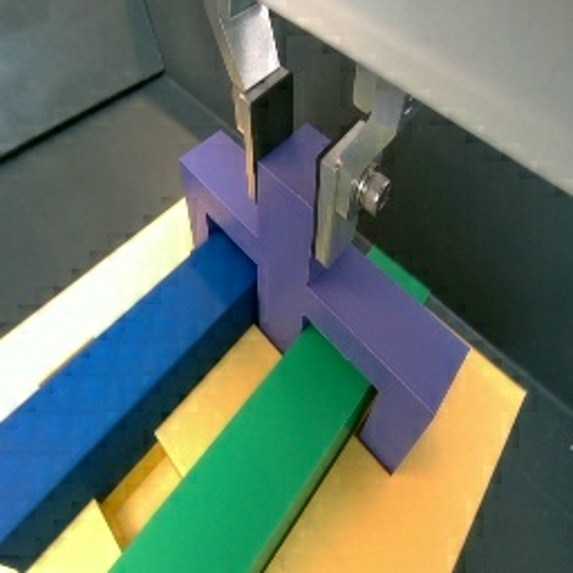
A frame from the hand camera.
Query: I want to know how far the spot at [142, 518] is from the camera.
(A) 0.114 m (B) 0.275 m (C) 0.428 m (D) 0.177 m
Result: (D) 0.177 m
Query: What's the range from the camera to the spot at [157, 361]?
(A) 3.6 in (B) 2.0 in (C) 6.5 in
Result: (C) 6.5 in
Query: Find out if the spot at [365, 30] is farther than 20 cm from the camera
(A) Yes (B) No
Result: (B) No
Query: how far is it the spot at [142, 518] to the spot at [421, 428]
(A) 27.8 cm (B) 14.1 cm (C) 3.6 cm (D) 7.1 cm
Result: (B) 14.1 cm
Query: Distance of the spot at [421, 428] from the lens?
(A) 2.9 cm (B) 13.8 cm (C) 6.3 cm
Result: (B) 13.8 cm
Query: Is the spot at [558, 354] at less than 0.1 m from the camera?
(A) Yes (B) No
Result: (B) No
